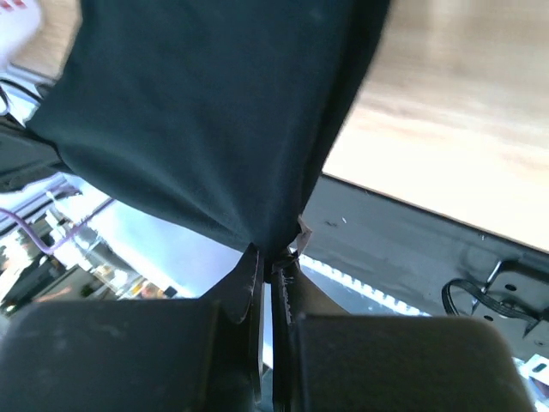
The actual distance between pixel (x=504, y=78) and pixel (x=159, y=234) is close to 56.6 cm.
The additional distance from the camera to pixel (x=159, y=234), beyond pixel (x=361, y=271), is 30.6 cm.
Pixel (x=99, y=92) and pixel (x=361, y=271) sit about 25.6 cm from each other.
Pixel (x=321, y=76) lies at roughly 18.7 cm from the camera.
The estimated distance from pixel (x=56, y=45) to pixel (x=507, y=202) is 47.0 cm.
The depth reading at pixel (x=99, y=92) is 24.1 cm.
